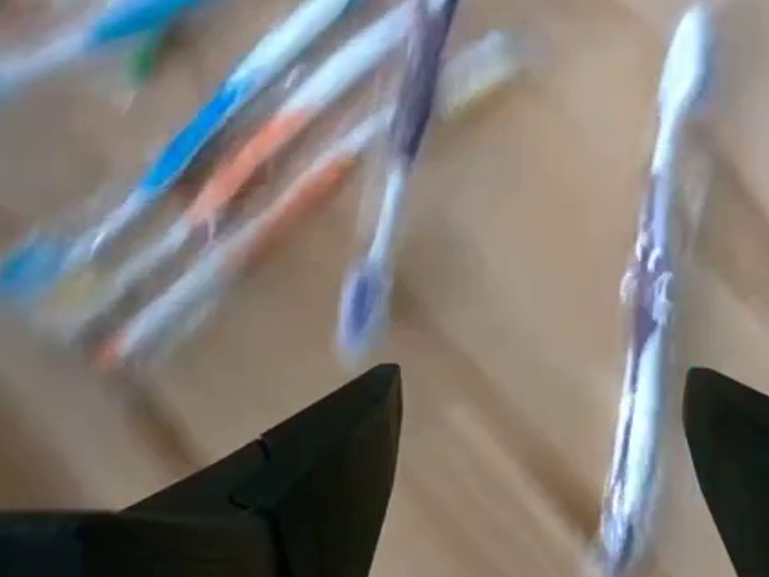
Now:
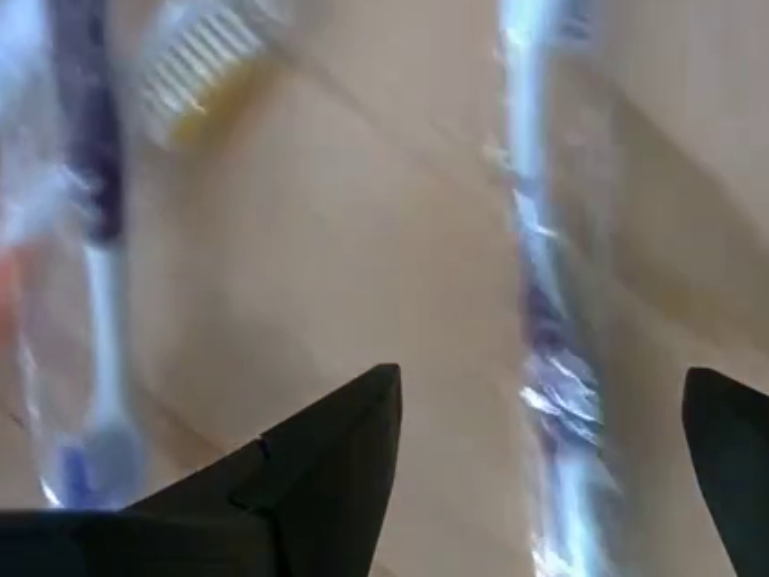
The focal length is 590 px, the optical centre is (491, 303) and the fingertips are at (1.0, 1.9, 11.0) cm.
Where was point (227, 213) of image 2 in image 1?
[464, 168]
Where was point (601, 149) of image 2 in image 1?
[701, 180]
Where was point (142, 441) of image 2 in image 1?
[385, 287]
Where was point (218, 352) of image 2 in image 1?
[436, 246]
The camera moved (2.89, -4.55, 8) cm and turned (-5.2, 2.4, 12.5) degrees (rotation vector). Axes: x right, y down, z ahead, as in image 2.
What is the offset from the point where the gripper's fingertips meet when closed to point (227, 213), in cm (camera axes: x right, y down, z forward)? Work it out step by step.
Same point in image 1: (464, 168)
Lens distortion: small
With the camera's turn undone = (464, 168) rotated by (5.2, -2.4, -12.5) degrees = (403, 122)
Disparity in x = 403 - 227 = 176 px
Pixels from centre = 403 - 491 = -88 px
Depth = (focal length * move right - pixels from centre * move ahead) / disparity = (590 * 2.89 - (-88) * 8) / 176 = (1705.1 - (-704)) / 176 = 2409.1 / 176 = 13.7 cm
Right of the camera = (x - centre x) * depth / focal length = (227 - 491) * 13.7 / 590 = -6.1 cm
Down from the camera = (y - centre y) * depth / focal length = (213 - 303) * 13.7 / 590 = -2.1 cm
From the fingertips = (right, down, depth) - fingertips = (-6.1, -2.1, 13.7) - (1.0, 1.9, 11.0) = (-7.1, -4.0, 2.7) cm
Is that point where the fingertips would close? no
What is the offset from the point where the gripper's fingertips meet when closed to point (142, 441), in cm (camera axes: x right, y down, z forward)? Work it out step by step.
Same point in image 1: (385, 287)
Lens distortion: small
With the camera's turn undone = (385, 287) rotated by (5.2, -2.4, -12.5) degrees = (352, 260)
Disparity in x = 352 - 142 = 210 px
Pixels from centre = 352 - 491 = -139 px
Depth = (focal length * move right - pixels from centre * move ahead) / disparity = (590 * 2.89 - (-139) * 8) / 210 = (1705.1 - (-1112)) / 210 = 2817.1 / 210 = 13.4 cm
Right of the camera = (x - centre x) * depth / focal length = (142 - 491) * 13.4 / 590 = -7.9 cm
Down from the camera = (y - centre y) * depth / focal length = (441 - 303) * 13.4 / 590 = 3.1 cm
From the fingertips = (right, down, depth) - fingertips = (-7.9, 3.1, 13.4) - (1.0, 1.9, 11.0) = (-8.9, 1.2, 2.4) cm
Is that point where the fingertips would close? no
